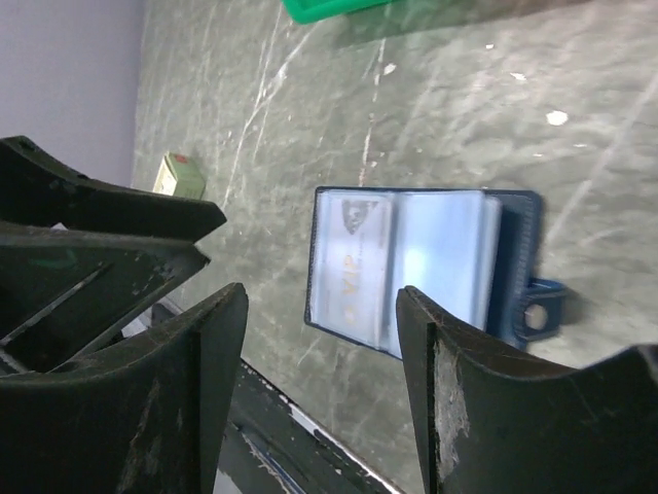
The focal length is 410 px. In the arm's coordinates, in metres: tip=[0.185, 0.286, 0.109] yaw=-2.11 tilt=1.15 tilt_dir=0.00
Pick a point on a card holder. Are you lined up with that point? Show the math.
Card holder: pixel (526, 304)
Going straight down, the gripper lands at: (453, 280)
Error right in the picture ≈ 0.044 m
Error up in the picture ≈ -0.006 m
Picture right, in the arm's axes = (cos(yaw), sin(yaw)) = (cos(-2.11), sin(-2.11)) = (-0.513, -0.858)
Picture up, in the arm's axes = (-sin(yaw), cos(yaw)) = (0.858, -0.513)
Move = error right * picture right + error up * picture up = 0.044 * (-0.513, -0.858) + (-0.006) * (0.858, -0.513) = (-0.028, -0.035) m
Goal = tip + move = (0.185, 0.286) + (-0.028, -0.035) = (0.157, 0.251) m
Distance to move = sqrt((-0.028)^2 + (-0.035)^2) = 0.045 m
Lined up (within 0.02 m)? 0.045 >= 0.02, so no
